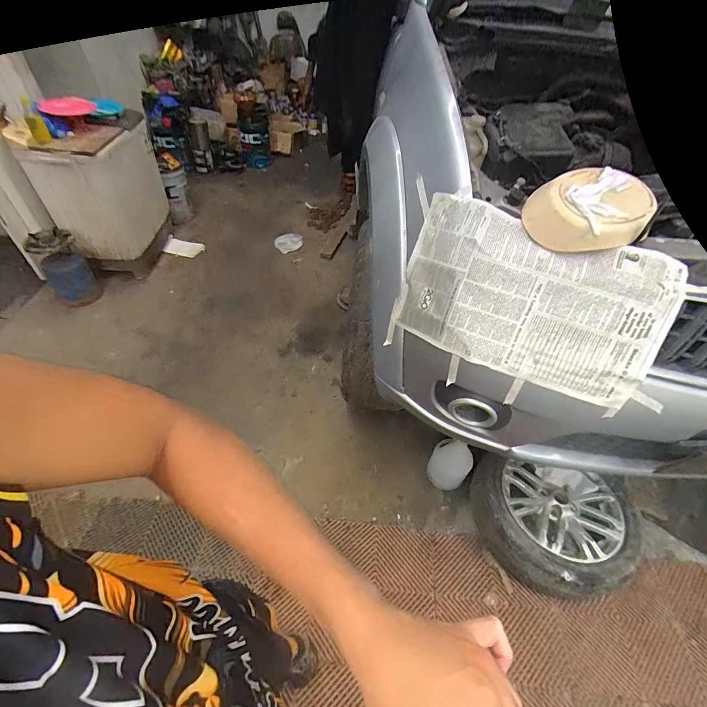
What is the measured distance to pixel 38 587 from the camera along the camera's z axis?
7.15 inches

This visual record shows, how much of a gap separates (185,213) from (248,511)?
2417 mm

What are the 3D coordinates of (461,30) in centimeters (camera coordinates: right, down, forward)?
(30.5, -91.2, 101.1)

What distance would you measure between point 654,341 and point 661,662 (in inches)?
44.64

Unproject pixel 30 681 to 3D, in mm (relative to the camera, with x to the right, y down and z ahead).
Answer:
(-156, 158, 173)

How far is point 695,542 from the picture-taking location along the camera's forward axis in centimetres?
132.0

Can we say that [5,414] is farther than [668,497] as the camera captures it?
No

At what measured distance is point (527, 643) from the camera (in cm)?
111.6

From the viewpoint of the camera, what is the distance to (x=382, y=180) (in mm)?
1062

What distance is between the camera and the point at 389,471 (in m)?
1.48

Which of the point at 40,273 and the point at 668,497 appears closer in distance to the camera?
the point at 668,497

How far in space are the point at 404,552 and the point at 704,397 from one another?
98.1 cm

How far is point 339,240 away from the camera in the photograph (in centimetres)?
249.6

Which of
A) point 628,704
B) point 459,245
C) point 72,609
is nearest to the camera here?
point 72,609

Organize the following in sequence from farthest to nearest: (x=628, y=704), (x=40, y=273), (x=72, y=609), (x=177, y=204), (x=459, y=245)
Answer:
(x=177, y=204) → (x=40, y=273) → (x=628, y=704) → (x=459, y=245) → (x=72, y=609)

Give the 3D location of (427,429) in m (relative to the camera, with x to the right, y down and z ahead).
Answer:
(0.325, 0.335, 1.571)

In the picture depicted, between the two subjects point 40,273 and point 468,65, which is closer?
point 468,65

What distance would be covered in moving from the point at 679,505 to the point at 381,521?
1175 millimetres

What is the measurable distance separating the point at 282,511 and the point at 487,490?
1.18m

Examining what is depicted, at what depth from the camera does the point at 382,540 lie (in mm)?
1286

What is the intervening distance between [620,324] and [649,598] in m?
1.14

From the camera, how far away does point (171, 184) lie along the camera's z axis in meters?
2.04

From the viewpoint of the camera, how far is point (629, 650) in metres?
1.11
